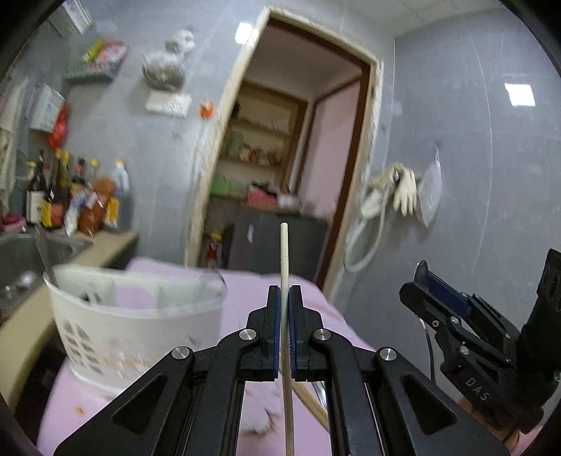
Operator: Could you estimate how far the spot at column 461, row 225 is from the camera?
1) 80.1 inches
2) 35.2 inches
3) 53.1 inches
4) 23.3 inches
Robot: 4
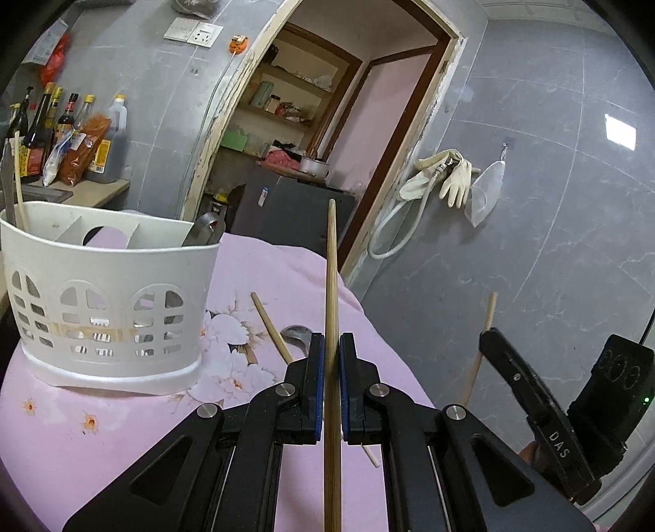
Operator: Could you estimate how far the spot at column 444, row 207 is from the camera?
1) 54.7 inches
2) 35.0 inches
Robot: 2
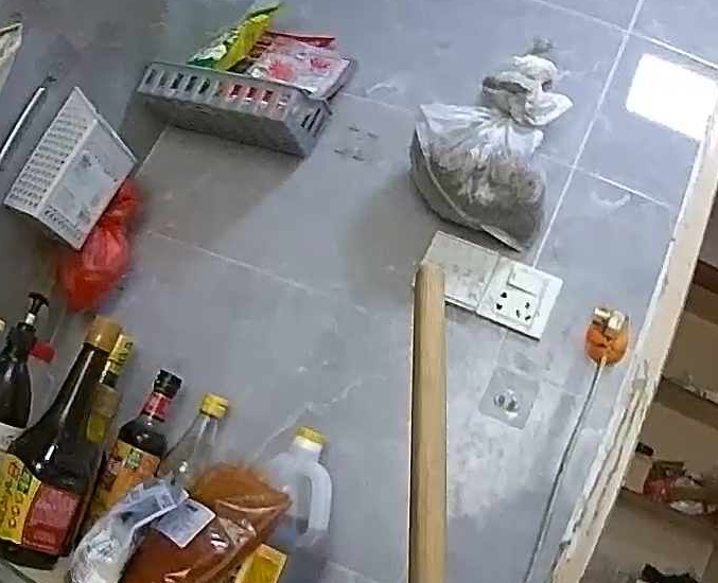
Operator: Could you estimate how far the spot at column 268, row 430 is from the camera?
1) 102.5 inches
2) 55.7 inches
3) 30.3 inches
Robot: 3
